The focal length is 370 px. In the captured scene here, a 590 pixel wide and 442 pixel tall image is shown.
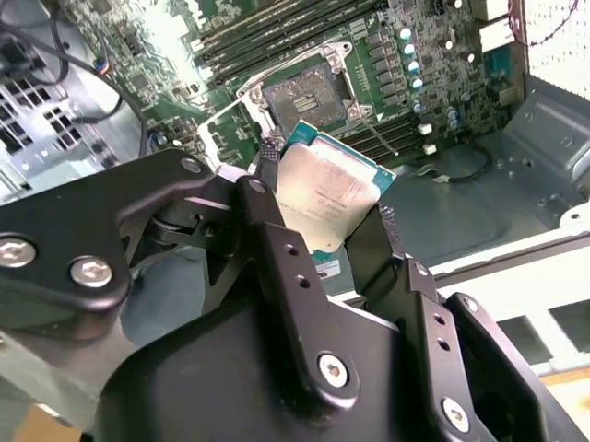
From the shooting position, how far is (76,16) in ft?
0.919

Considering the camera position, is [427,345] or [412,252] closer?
[427,345]

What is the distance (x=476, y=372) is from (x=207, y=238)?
0.083m

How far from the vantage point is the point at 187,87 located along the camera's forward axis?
0.310 metres

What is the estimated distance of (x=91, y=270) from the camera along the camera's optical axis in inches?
2.43

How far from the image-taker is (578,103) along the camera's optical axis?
0.220m

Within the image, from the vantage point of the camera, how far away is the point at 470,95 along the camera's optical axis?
0.310 m

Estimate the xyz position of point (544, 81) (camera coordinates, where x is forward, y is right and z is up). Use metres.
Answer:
(0.249, 0.173, 0.095)

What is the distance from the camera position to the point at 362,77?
303mm

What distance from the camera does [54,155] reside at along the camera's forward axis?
30.2cm

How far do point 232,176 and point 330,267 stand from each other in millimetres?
174

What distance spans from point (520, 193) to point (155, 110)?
11.79 inches

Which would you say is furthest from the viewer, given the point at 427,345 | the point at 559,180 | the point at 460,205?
the point at 460,205

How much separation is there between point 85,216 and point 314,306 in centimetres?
4.8

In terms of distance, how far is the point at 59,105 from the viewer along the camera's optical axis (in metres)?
0.327

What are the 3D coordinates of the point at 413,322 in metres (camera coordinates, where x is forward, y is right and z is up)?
(0.091, 0.030, -0.026)

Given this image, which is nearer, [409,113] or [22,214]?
[22,214]

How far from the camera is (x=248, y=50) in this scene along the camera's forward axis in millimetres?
289

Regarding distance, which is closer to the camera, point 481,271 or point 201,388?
point 201,388

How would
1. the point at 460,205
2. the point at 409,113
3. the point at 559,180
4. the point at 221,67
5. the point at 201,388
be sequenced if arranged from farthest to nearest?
the point at 409,113
the point at 221,67
the point at 460,205
the point at 559,180
the point at 201,388

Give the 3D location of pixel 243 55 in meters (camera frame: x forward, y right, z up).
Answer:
(0.292, -0.040, 0.131)

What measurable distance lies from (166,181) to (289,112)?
243 millimetres

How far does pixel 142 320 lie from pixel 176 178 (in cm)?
26.9
